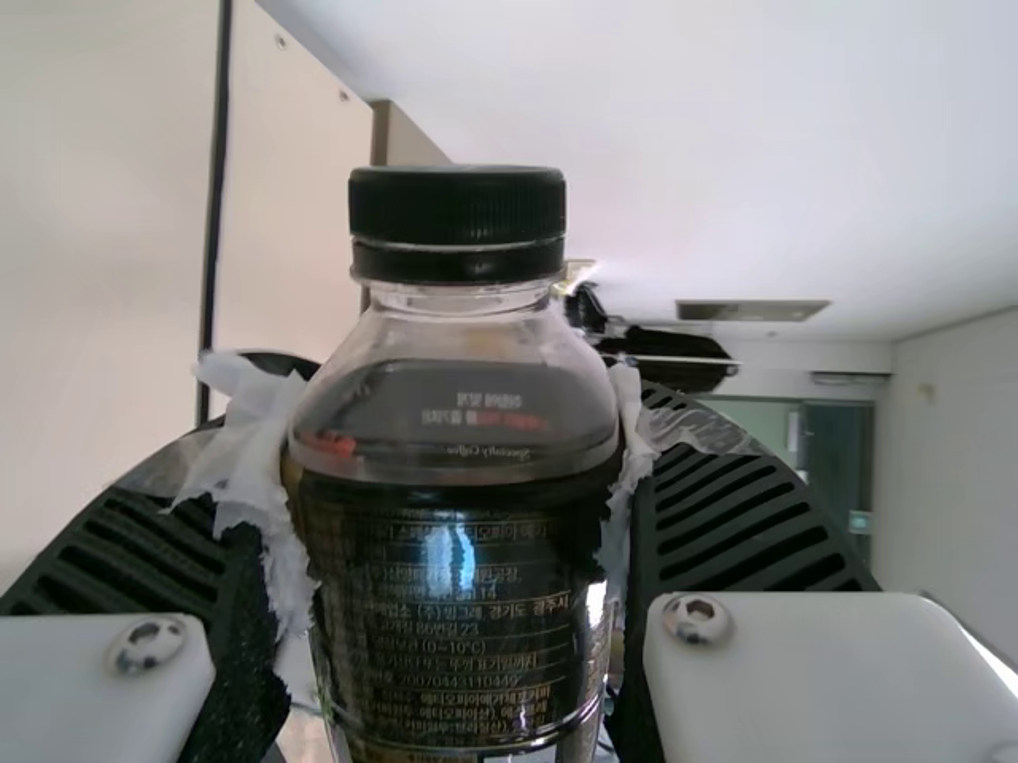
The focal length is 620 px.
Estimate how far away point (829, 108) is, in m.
0.882
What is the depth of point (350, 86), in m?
0.905
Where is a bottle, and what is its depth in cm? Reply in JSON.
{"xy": [450, 460], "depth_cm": 8.9}
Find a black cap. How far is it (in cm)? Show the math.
Location: (454, 223)
Endpoints: (456, 166), (456, 283)
Apparent size = 283 - 166 = 117 px
Real size ≈ 1.8 cm
Distance from the camera = focal length × real size / apparent size = 620 × 1.8 / 117 = 9.5 cm
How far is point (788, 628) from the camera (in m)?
0.065
